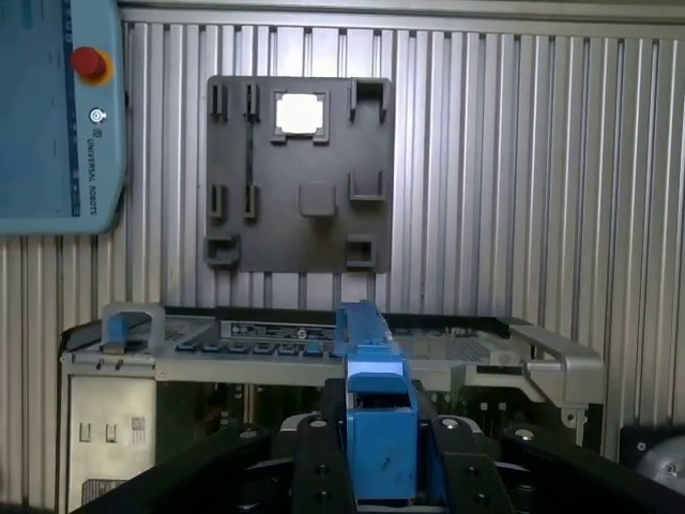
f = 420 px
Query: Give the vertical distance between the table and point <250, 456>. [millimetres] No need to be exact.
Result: 383
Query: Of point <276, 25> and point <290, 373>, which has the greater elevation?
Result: point <290, 373>
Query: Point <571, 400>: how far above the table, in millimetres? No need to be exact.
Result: 166
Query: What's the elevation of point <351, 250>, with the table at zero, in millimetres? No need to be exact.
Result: 22
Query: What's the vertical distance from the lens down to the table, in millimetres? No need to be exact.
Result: 477
